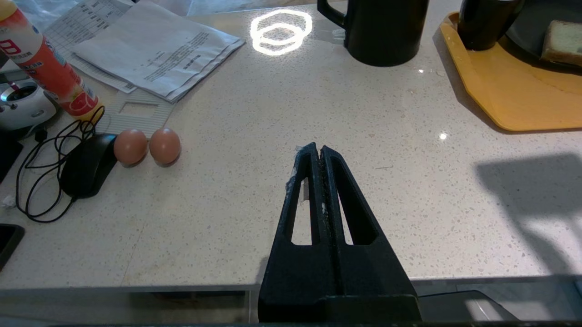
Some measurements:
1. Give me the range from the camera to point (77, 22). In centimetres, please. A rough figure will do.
66 centimetres
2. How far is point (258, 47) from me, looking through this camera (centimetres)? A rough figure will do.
61 centimetres
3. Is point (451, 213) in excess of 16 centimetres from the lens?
Yes
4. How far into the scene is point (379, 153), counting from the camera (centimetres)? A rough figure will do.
43 centimetres
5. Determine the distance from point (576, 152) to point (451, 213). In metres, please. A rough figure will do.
0.21 metres
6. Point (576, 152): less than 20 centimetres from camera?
No
